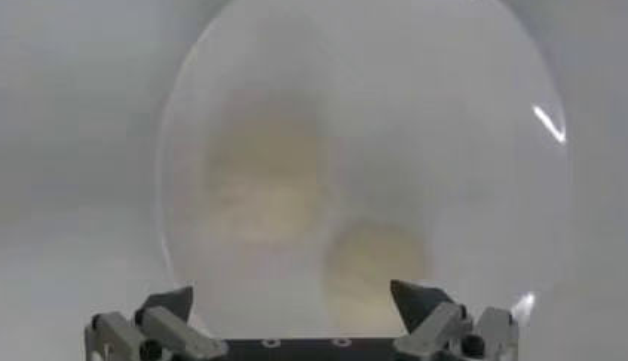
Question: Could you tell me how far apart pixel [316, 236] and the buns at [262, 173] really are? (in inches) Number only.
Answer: 2.4

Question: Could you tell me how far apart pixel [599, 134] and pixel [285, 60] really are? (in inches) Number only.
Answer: 11.1

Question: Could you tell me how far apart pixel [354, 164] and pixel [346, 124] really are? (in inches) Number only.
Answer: 1.2

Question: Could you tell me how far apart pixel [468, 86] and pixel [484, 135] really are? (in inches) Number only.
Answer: 1.6

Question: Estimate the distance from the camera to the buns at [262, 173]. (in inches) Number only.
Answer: 13.2

